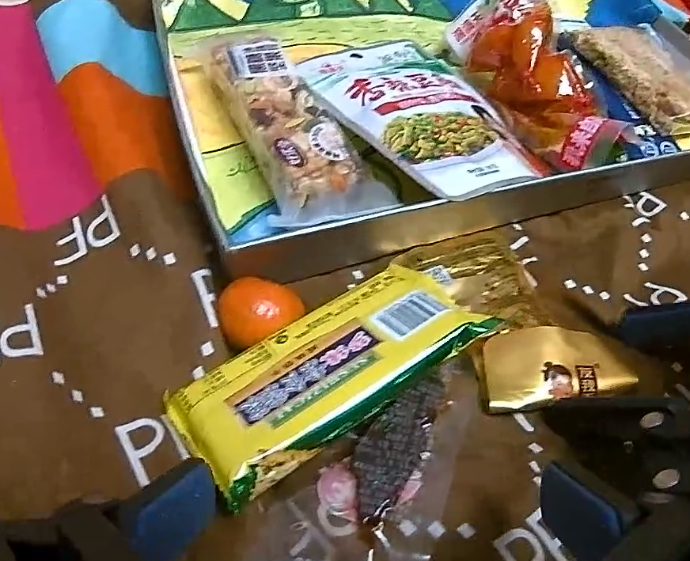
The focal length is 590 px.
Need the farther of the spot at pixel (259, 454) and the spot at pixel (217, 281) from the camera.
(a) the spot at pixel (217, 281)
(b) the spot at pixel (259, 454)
a
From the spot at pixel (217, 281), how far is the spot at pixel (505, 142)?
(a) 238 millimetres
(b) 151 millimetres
b
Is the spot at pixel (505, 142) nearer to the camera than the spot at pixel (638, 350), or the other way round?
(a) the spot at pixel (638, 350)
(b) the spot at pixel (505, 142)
a
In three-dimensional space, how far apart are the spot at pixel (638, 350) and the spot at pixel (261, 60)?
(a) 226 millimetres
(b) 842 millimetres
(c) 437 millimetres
a
